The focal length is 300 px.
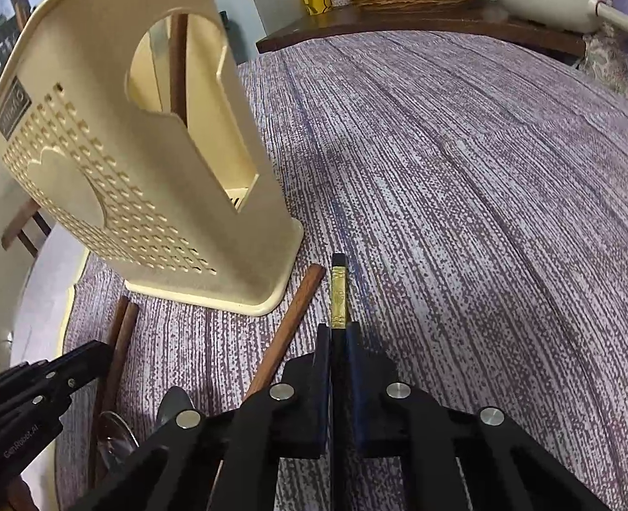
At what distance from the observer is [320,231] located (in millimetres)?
170

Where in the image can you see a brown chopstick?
(177, 68)

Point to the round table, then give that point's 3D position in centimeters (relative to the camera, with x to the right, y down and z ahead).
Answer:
(508,192), at (11.2, -3.6, 14.7)

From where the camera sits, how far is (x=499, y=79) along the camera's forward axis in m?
0.229

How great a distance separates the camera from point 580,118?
0.168 metres

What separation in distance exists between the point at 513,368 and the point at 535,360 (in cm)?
1.1

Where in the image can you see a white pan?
(547,0)

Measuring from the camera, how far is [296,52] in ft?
1.387

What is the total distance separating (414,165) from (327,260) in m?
0.086

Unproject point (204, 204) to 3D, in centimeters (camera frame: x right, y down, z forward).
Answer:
(-3.7, -1.7, 9.8)

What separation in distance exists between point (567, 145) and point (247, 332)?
24.9cm

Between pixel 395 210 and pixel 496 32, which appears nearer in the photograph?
pixel 395 210

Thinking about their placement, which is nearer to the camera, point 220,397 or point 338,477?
point 338,477

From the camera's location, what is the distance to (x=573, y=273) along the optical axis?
10.8 cm

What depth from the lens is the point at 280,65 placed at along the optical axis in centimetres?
39.3

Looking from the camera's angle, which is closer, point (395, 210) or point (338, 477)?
point (338, 477)

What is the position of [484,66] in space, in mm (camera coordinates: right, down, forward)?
(187, -213, 252)

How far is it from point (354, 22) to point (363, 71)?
36.8cm

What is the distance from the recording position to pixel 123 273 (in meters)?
0.170

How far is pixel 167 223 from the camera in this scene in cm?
9.8
